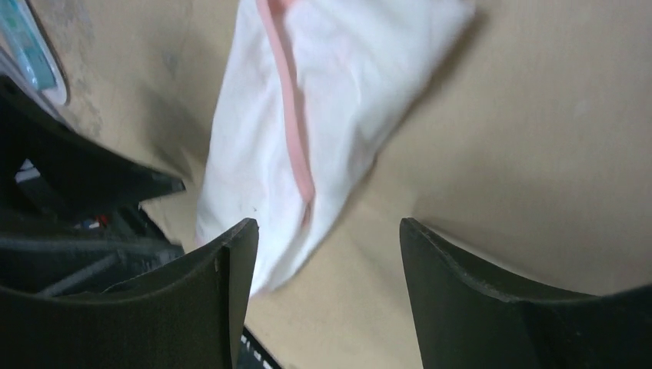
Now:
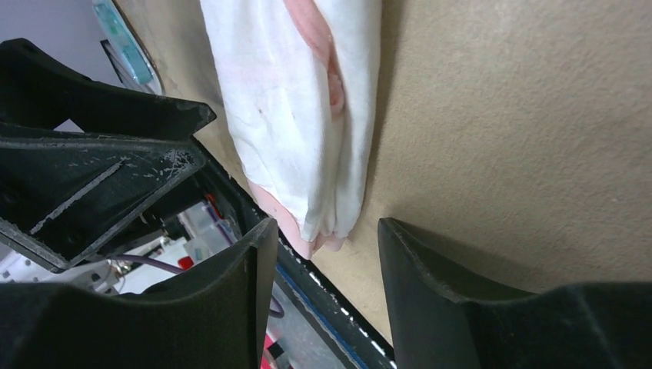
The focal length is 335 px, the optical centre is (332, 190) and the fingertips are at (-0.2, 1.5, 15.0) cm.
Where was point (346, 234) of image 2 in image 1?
[274, 288]
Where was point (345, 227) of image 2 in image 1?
[276, 284]
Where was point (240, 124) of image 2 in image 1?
[214, 209]
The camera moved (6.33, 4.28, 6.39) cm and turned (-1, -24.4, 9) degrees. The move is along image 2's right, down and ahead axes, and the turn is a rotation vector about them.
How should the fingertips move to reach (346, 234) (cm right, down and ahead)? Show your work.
Same point in image 1: (274, 288)
Lens distortion: small
Corrected for the turn = (274, 288) rotated by (1, 24.4, -9) degrees = (435, 281)
Disparity in x = 435 - 346 = 89 px
Pixels from centre = 435 - 332 = 103 px
Depth = (focal length · move right - pixels from centre · move ahead) / disparity = (335 · 6.33 - 103 · 6.39) / 89 = (2120.55 - 658.17) / 89 = 1462.38 / 89 = 16.4 cm
Right of the camera = (x - centre x) · depth / focal length = (346 - 332) · 16.4 / 335 = 0.7 cm
Down from the camera = (y - centre y) · depth / focal length = (234 - 190) · 16.4 / 335 = 2.2 cm
From the fingertips = (right, down, depth) - fingertips = (0.7, 2.2, 16.4) - (-0.2, 1.5, 15.0) = (0.9, 0.7, 1.4) cm
Would closing now pinch that exact spot? maybe
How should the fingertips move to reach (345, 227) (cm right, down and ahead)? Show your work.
Same point in image 1: (276, 284)
Lens distortion: small
Corrected for the turn = (276, 284) rotated by (1, 24.4, -9) degrees = (436, 277)
Disparity in x = 436 - 345 = 91 px
Pixels from centre = 436 - 332 = 104 px
Depth = (focal length · move right - pixels from centre · move ahead) / disparity = (335 · 6.33 - 104 · 6.39) / 91 = (2120.55 - 664.56) / 91 = 1455.99 / 91 = 16.0 cm
Right of the camera = (x - centre x) · depth / focal length = (345 - 332) · 16.0 / 335 = 0.6 cm
Down from the camera = (y - centre y) · depth / focal length = (227 - 190) · 16.0 / 335 = 1.8 cm
From the fingertips = (right, down, depth) - fingertips = (0.6, 1.8, 16.0) - (-0.2, 1.5, 15.0) = (0.8, 0.3, 1.0) cm
Would closing now pinch that exact spot? yes
